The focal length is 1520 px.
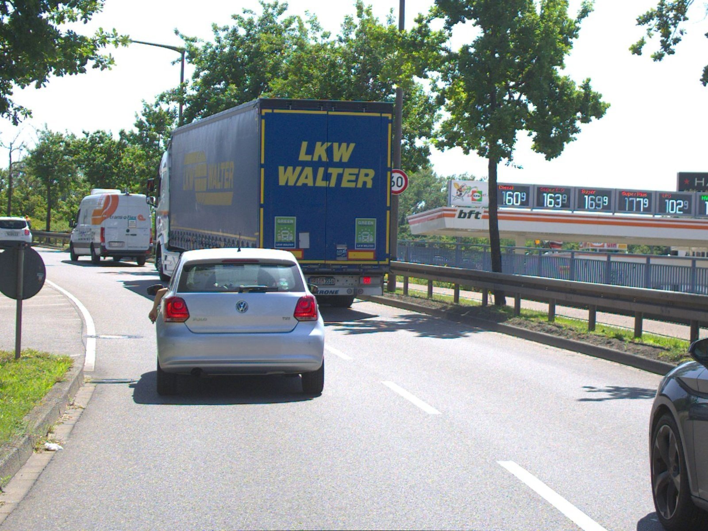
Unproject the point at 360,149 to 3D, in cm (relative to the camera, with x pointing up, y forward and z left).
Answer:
(215, 2832, -12)

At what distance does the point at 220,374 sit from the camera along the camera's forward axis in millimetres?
14237

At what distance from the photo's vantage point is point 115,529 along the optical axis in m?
7.99

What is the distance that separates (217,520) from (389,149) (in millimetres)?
20454

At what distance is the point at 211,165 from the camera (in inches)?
1413

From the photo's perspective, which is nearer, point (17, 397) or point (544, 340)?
point (17, 397)

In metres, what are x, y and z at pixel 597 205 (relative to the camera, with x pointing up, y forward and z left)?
(2.43, 61.28, -9.82)

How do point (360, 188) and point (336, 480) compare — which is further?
point (360, 188)

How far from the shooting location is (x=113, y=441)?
11605mm

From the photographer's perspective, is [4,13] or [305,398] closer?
[305,398]

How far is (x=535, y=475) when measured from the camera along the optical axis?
10094 mm

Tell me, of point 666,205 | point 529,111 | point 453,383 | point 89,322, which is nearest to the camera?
point 453,383

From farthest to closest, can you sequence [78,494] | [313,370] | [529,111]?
1. [529,111]
2. [313,370]
3. [78,494]

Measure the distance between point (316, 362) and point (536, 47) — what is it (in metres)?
16.1

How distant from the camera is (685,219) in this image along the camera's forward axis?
61.1m

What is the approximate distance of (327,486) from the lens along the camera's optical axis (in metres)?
9.63

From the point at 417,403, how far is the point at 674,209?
160 ft

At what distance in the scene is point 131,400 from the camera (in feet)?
48.4

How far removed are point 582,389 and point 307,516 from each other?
7875mm

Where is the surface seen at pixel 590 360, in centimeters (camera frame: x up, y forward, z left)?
(-121, 1941, -302)

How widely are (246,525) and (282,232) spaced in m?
20.0

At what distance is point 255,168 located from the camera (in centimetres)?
2987

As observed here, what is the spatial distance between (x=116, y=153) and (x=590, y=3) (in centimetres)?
4875
